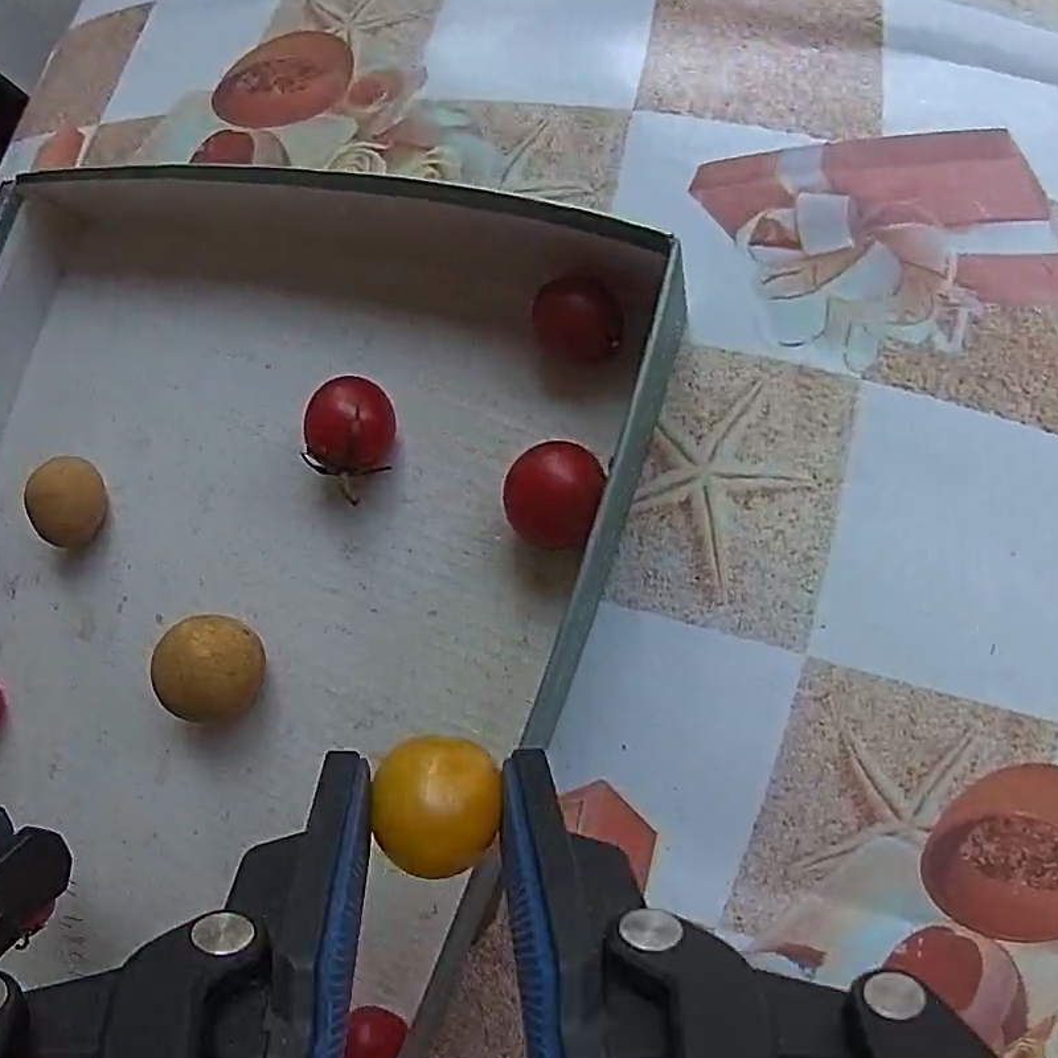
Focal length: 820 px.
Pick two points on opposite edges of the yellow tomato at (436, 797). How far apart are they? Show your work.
Physical size ~ 2.2 cm
Opposite edges: (433, 880), (439, 736)
Size in pixels = sqrt((439 - 433)**2 + (880 - 736)**2) = 144 px
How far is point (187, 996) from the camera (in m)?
0.069
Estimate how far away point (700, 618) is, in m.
0.171
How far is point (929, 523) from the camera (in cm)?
15.5
